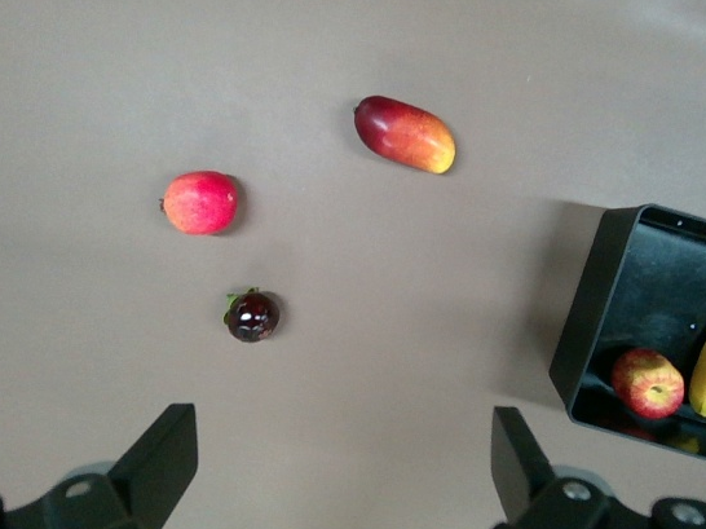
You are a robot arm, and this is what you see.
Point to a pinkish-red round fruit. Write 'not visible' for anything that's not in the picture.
(x=201, y=202)
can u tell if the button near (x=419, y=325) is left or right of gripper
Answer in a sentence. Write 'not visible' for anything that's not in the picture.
not visible
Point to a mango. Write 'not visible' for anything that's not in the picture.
(x=405, y=135)
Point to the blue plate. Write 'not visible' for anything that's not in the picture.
not visible
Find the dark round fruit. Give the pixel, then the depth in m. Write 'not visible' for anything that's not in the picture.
(x=252, y=314), 0.580 meters
